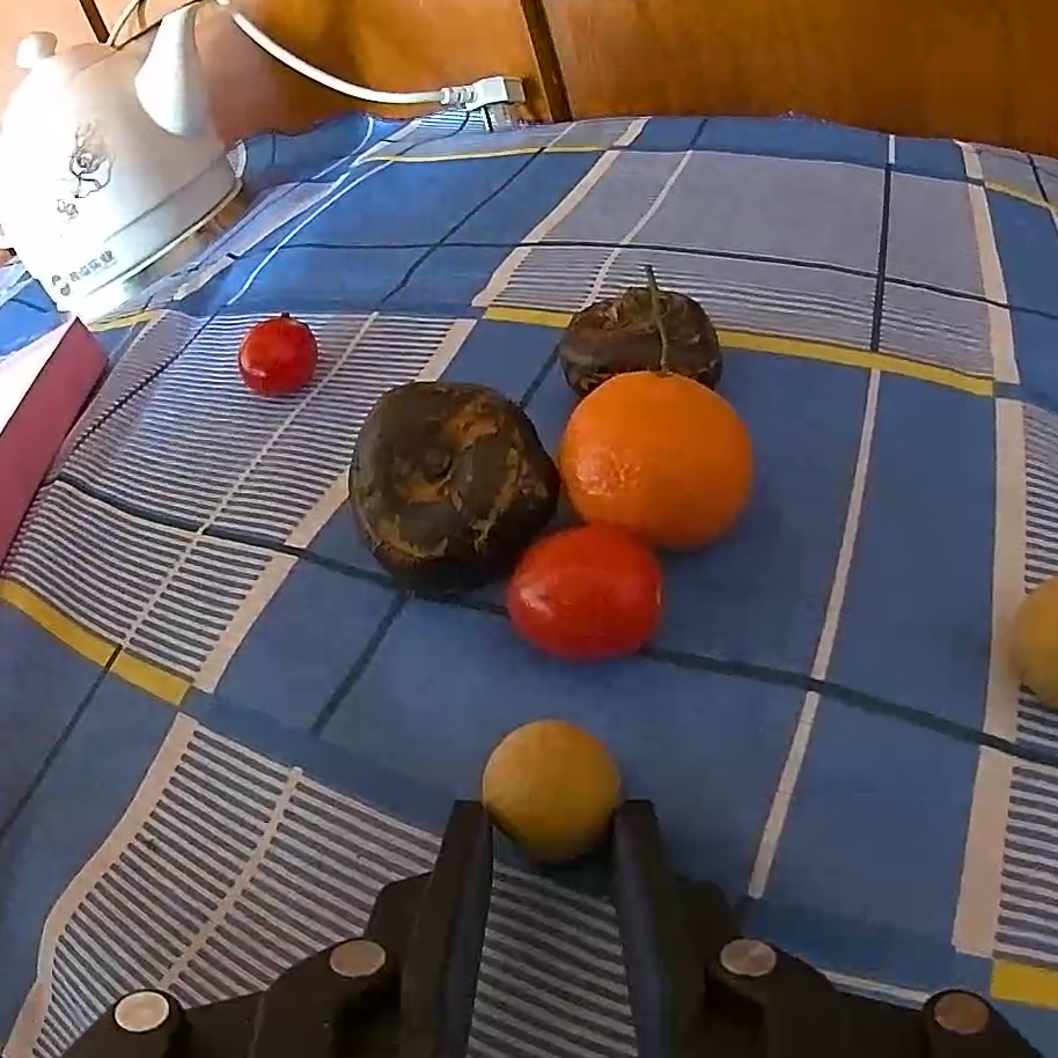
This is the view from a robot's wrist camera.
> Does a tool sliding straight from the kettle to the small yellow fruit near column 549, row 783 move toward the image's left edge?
no
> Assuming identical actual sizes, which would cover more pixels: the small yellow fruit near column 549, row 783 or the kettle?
the small yellow fruit
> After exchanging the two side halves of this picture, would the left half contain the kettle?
no
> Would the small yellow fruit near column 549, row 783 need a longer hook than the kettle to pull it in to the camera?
no
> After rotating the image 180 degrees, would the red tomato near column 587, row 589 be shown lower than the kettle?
no
